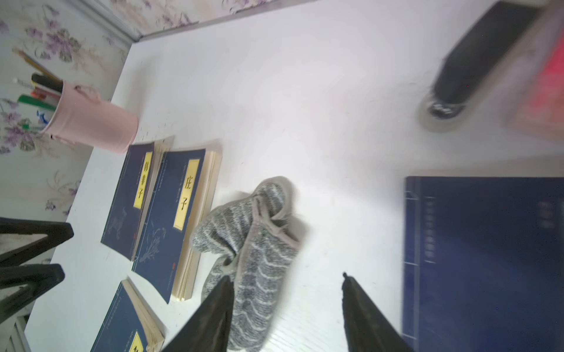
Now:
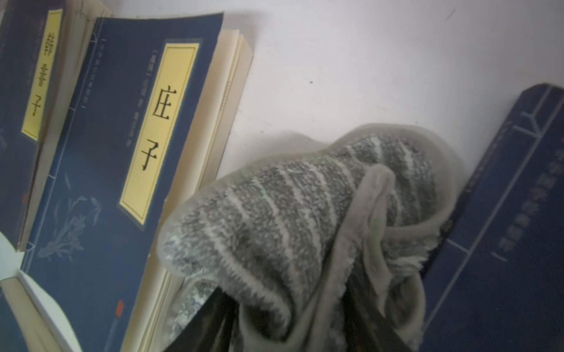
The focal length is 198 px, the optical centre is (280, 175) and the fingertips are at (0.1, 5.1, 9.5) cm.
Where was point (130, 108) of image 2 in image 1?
[177, 186]
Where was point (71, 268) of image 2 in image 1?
[154, 261]
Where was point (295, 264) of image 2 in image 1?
[232, 239]
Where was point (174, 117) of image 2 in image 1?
[192, 187]
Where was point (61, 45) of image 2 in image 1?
[151, 166]
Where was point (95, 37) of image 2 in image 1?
[163, 160]
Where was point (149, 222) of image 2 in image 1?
[183, 228]
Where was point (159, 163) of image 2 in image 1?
[187, 205]
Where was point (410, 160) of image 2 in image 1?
[275, 190]
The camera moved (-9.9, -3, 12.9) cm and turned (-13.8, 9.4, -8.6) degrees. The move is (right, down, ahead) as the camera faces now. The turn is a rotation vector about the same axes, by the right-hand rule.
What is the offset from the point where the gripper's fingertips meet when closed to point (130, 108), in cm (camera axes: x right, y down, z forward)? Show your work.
Same point in image 1: (177, 186)
Lens distortion: small, but non-square pixels can throw off triangulation
Estimated depth ≈ 13.1 cm
Right of the camera ≈ -10.0 cm
Down from the camera ≈ -4.1 cm
From the fingertips = (right, down, depth) − fingertips = (-10.0, -4.1, 13.1) − (0.1, 5.1, 9.5) = (-10.1, -9.2, 3.6) cm
Between the fingers? no
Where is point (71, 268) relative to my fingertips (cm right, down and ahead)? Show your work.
Same point in image 1: (154, 261)
Lens distortion: small, but non-square pixels can throw off triangulation
Estimated depth ≈ 13.6 cm
Right of the camera ≈ -14.4 cm
Down from the camera ≈ 6.0 cm
From the fingertips = (right, down, depth) − fingertips = (-14.4, 6.0, 13.6) − (0.1, 5.1, 9.5) = (-14.5, 0.9, 4.1) cm
Between the fingers? no
